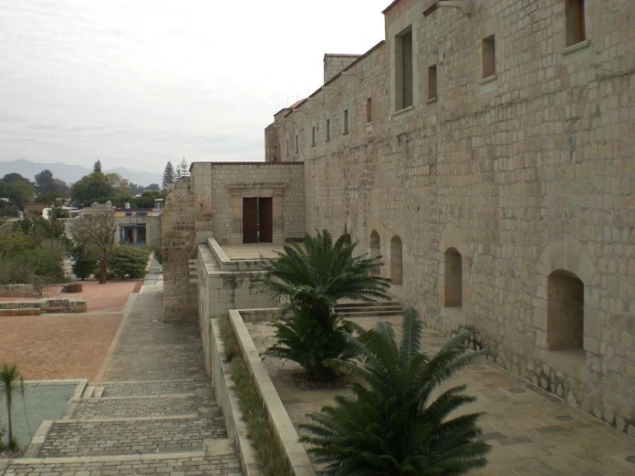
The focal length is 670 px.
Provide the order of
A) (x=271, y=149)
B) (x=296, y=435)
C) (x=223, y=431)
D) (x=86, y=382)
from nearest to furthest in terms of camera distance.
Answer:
(x=296, y=435) < (x=223, y=431) < (x=86, y=382) < (x=271, y=149)

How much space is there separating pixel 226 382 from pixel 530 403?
4.39 metres

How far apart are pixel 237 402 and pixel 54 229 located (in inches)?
1579

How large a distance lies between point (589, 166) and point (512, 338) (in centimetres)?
290

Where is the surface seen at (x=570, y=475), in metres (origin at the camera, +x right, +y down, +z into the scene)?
(2.32, 2.18, 6.13)

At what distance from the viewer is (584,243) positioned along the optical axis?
7566mm

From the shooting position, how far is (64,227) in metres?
46.9

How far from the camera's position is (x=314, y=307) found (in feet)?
30.9

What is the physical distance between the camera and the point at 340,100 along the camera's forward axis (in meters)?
19.1

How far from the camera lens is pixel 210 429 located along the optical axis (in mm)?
10719

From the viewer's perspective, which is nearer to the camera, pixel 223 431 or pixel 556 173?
pixel 556 173

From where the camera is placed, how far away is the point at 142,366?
61.2ft

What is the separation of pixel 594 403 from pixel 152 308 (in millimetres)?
24181

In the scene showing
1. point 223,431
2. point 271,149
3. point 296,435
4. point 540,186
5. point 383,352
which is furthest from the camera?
point 271,149

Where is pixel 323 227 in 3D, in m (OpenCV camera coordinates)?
(0.19, -0.35, 21.59)

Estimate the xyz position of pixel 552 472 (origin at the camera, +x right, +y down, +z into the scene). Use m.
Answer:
(2.18, 2.18, 6.21)

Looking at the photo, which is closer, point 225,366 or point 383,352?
point 383,352

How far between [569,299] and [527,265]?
0.71 meters

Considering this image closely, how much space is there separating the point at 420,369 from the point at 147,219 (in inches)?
2604

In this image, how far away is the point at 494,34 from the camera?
31.7 ft

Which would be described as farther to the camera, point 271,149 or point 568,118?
point 271,149

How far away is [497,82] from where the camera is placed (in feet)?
31.3

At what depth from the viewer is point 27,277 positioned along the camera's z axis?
34906 mm
